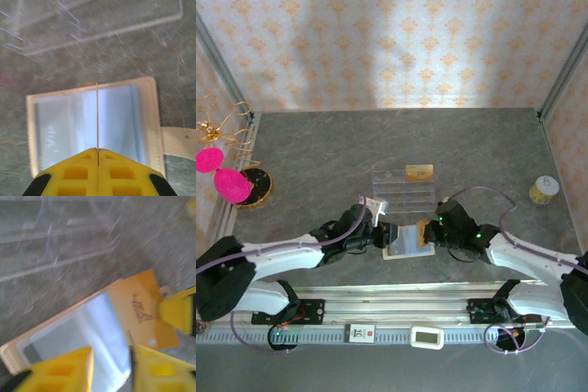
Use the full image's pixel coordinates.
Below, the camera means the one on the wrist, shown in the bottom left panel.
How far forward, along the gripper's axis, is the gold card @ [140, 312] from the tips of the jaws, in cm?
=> 8.0 cm from the fingertips.
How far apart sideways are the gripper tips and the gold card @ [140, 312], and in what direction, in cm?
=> From here, 3.2 cm right.
